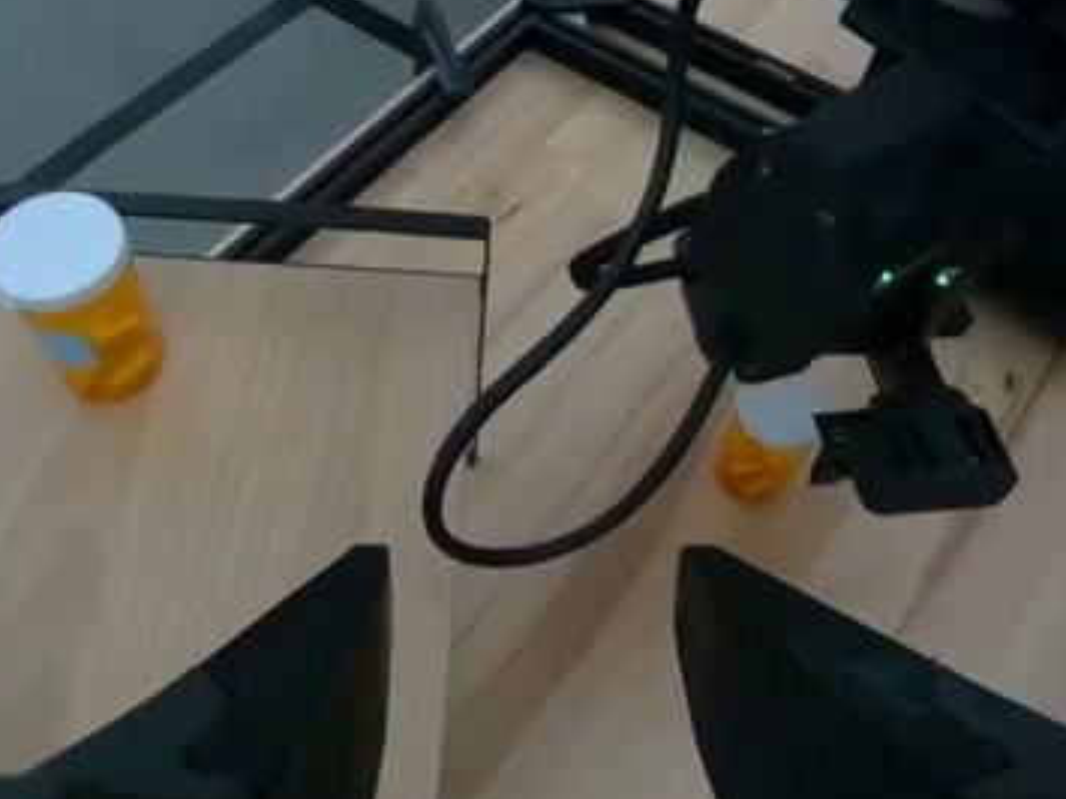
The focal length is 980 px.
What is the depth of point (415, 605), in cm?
31.7
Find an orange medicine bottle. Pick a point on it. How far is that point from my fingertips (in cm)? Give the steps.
Where the fingertips would meet: pixel (546, 599), depth ≈ 11.0 cm
Orange medicine bottle: pixel (61, 271), depth ≈ 30.3 cm
Forward = object depth - fingertip depth = 30.3 - 11.0 = 19.3 cm
Right of the fingertips ≈ -13.4 cm
Down from the fingertips ≈ -6.8 cm
Straight-line distance = √(forward² + right² + down²) = √(19.3² + (-13.4)² + (-6.8)²) = 24.5 cm
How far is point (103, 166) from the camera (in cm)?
179.4
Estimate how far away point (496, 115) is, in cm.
64.4
